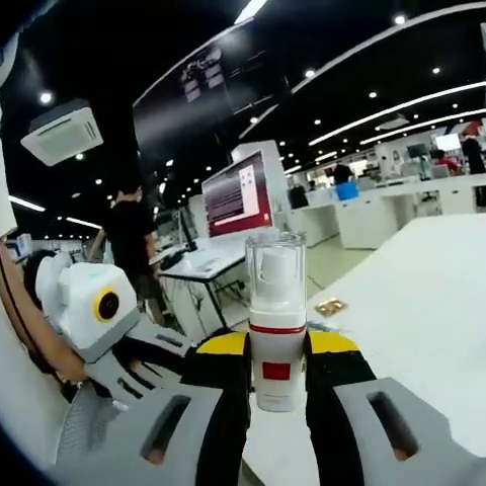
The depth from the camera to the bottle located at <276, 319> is 9.3cm.
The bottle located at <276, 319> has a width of 2.7cm.
